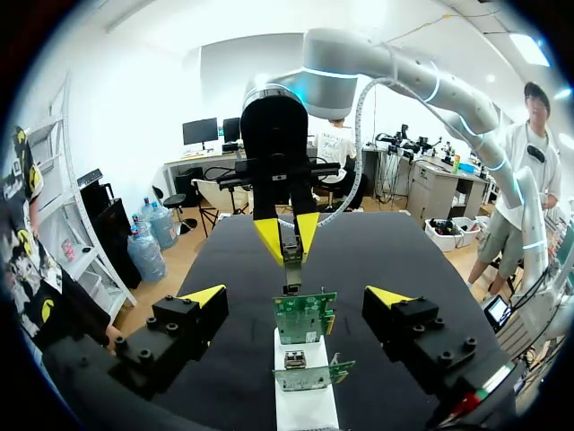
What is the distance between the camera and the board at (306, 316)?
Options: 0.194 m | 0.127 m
0.194 m

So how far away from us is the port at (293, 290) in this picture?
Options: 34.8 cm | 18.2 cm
18.2 cm

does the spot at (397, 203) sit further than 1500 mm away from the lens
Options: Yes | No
Yes

